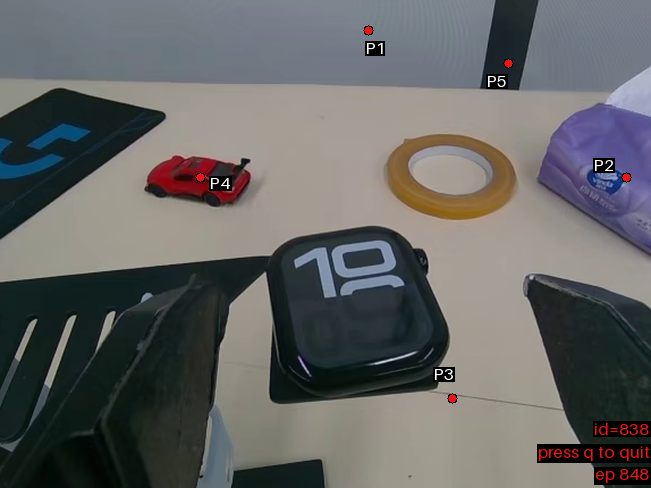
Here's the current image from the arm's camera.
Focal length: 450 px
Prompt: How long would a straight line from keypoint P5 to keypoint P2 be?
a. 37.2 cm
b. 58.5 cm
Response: a

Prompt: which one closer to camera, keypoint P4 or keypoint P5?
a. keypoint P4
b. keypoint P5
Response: a

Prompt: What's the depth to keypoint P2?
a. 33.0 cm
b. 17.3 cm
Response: a

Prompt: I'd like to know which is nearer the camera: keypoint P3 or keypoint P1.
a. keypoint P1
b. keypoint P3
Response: b

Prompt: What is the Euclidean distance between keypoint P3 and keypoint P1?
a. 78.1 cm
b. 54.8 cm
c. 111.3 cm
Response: b

